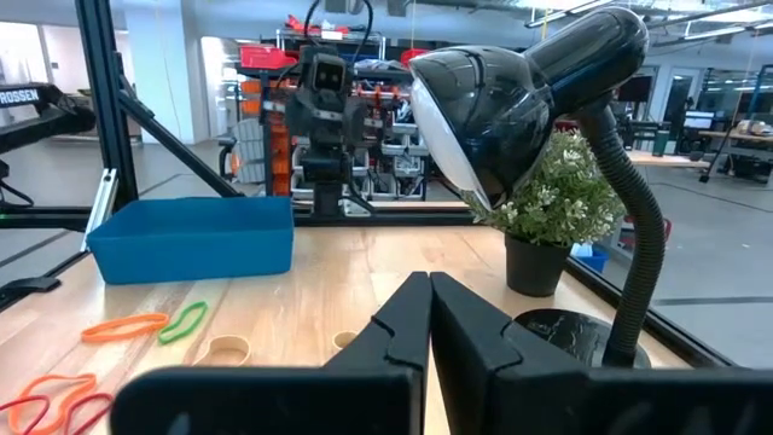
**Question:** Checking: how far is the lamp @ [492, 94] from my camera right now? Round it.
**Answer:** Roughly 26 centimetres.

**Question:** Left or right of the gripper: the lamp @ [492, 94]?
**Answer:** Right, as far as I can tell.

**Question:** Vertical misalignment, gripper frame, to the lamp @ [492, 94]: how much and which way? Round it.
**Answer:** Looks like 4 centimetres up.

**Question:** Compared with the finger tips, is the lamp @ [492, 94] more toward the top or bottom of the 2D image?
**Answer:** The lamp @ [492, 94] is closer to the top edge than the finger tips.

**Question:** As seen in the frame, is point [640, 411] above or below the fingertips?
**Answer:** In the frame, point [640, 411] is below the fingertips.

